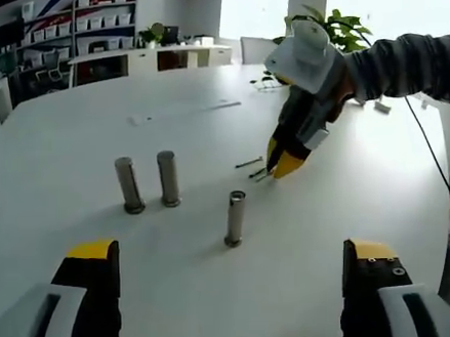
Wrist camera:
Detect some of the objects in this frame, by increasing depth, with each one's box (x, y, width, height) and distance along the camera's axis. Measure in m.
metal cylinder: [224, 191, 22, 56]; 0.197 m
metal cylinder: [157, 151, 23, 56]; 0.214 m
metal cylinder: [115, 157, 31, 57]; 0.224 m
green potted plant: [251, 5, 121, 79]; 0.655 m
white desk: [69, 45, 163, 42]; 2.462 m
white storage bin: [58, 20, 13, 16]; 3.180 m
white storage bin: [107, 37, 14, 13]; 3.938 m
white storage bin: [121, 37, 12, 12]; 4.112 m

